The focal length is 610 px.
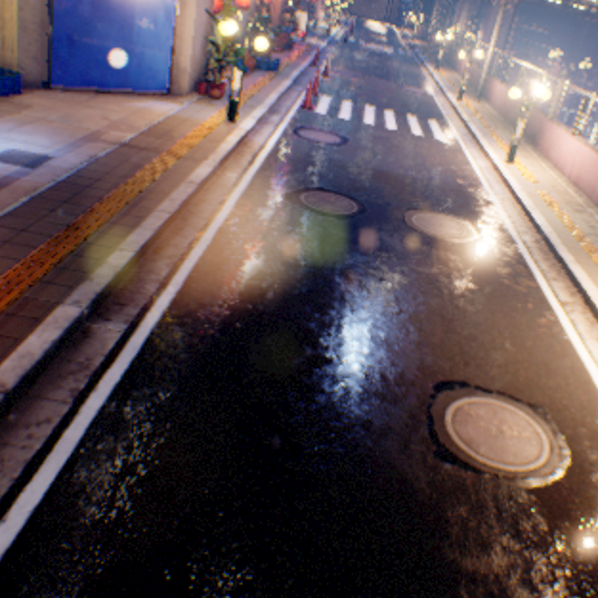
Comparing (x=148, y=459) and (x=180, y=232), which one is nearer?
(x=148, y=459)

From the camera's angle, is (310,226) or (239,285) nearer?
(239,285)

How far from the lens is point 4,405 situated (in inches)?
204

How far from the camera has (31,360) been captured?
18.3 feet

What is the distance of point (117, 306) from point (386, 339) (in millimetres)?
2952

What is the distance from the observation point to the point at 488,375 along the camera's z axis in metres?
6.77

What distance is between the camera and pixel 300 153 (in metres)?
13.6

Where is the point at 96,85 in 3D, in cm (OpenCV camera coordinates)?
(-433, -475, 1385)

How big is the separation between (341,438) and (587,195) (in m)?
11.2

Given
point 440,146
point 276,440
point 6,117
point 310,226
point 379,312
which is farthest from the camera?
point 440,146

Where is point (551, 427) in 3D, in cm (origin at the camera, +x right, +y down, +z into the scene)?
(261, 130, 610)

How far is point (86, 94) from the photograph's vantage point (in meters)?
13.8

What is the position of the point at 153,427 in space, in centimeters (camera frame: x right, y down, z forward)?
(-113, 101, 538)

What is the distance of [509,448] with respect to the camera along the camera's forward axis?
573cm

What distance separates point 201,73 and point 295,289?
34.6ft

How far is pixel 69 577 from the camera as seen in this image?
13.6 feet

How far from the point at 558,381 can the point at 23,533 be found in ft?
17.7

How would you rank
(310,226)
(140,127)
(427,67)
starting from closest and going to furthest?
(310,226)
(140,127)
(427,67)

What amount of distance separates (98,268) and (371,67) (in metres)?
27.4

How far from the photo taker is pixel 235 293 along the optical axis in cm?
754

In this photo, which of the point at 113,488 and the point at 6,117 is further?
the point at 6,117

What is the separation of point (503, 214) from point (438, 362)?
256 inches

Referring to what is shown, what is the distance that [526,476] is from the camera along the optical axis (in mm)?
5415
